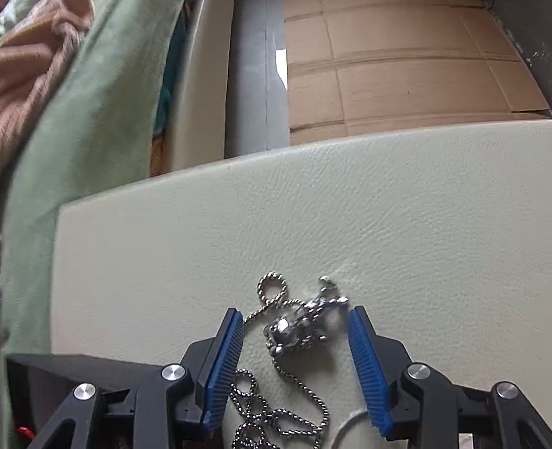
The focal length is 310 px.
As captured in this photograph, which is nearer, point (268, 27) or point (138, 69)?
point (138, 69)

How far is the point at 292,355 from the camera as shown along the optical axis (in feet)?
0.426

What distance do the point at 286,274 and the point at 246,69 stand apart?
0.818 m

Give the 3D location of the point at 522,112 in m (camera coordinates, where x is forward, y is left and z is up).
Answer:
(0.546, -0.602, 0.285)

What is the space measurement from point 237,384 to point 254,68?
0.848 metres

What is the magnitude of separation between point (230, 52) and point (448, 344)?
972 mm

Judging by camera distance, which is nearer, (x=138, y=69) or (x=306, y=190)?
(x=306, y=190)

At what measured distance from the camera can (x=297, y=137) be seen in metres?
0.692

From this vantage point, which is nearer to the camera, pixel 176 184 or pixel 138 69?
pixel 176 184

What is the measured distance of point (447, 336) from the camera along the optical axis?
0.112 metres

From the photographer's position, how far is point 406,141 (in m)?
0.143

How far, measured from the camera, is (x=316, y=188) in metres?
0.149

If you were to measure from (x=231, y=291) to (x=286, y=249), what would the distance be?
3.3 centimetres

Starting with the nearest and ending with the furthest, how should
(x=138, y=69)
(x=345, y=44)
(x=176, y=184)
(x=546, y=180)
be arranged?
(x=546, y=180) < (x=176, y=184) < (x=138, y=69) < (x=345, y=44)

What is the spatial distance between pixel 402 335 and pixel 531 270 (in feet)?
0.235

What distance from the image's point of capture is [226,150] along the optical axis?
2.413ft

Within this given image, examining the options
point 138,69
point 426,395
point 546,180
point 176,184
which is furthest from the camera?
point 138,69

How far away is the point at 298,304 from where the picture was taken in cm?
13.5

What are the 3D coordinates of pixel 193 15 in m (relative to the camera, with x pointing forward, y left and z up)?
(0.523, 0.180, 0.438)

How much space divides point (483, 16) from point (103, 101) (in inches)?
42.22

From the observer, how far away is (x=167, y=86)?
415 millimetres

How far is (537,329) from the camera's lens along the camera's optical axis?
0.098 m

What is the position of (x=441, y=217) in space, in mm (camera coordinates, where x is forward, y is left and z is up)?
(128, -76, 4)
